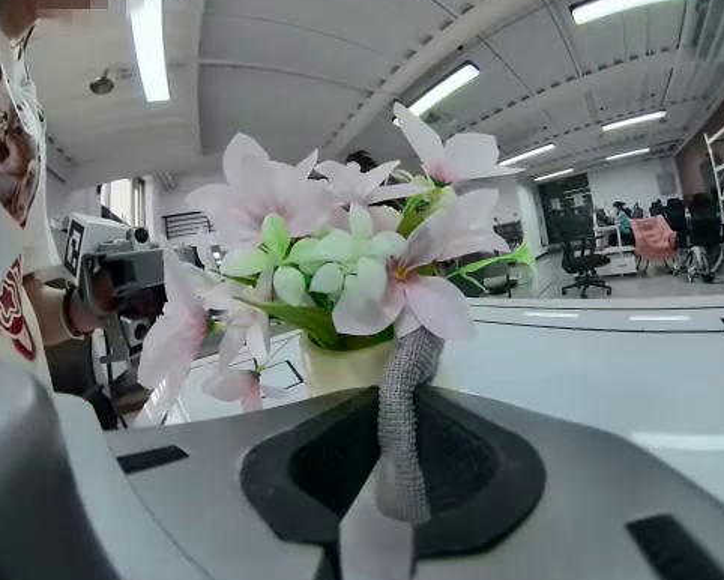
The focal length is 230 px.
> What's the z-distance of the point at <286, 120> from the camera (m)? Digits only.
2.54
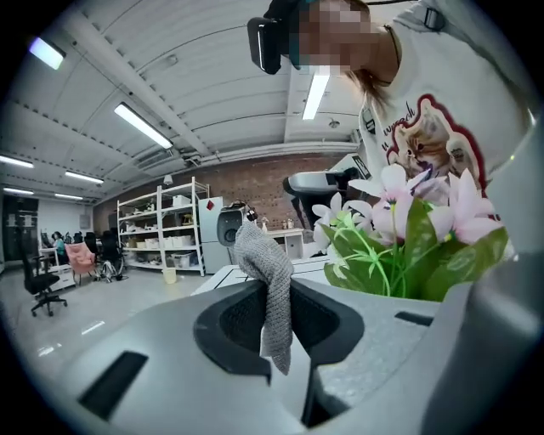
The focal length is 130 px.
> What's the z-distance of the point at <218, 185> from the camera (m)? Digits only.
3.00
